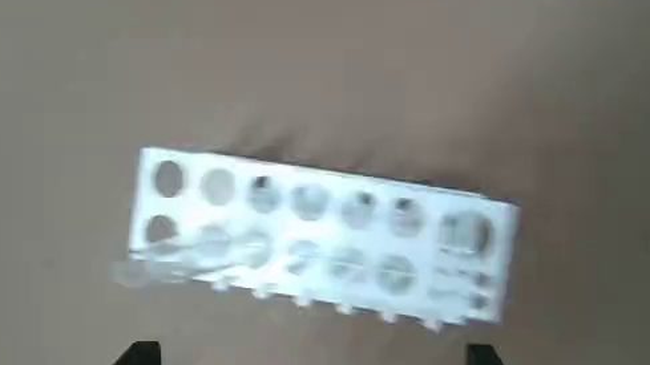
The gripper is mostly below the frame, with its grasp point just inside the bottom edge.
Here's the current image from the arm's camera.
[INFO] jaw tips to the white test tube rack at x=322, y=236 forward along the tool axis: 154mm.
